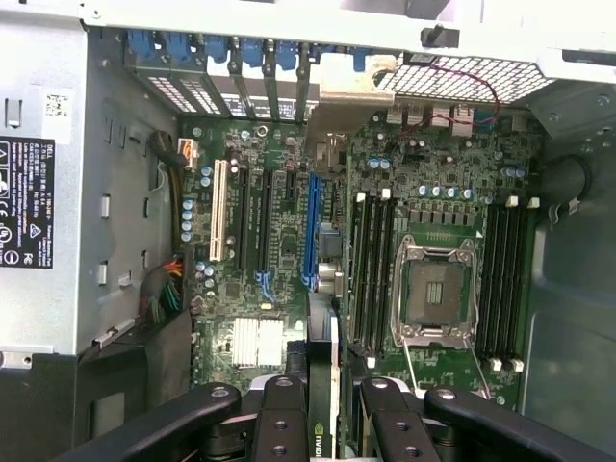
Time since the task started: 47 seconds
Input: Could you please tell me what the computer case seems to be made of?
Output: The case seems to be made mostly of metal.
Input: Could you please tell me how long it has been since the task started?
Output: 47 seconds
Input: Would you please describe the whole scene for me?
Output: The view looks into an open desktop computer case with a green motherboard inside. A black gripper at the bottom of the view is holding a graphics card upright over the board. Memory slots stand on both sides of the processor socket, and a silver panel with a black label is on the left.
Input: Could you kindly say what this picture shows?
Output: It shows a gripper holding a graphics card over the motherboard inside an open computer case.
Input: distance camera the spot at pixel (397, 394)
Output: 100 millimetres
